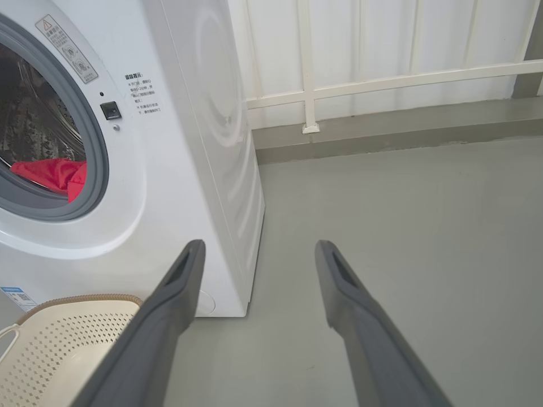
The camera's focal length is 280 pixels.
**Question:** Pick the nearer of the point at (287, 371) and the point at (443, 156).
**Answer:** The point at (287, 371)

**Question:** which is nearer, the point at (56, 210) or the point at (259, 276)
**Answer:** The point at (56, 210)

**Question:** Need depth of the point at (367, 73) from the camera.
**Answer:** 103.0 cm

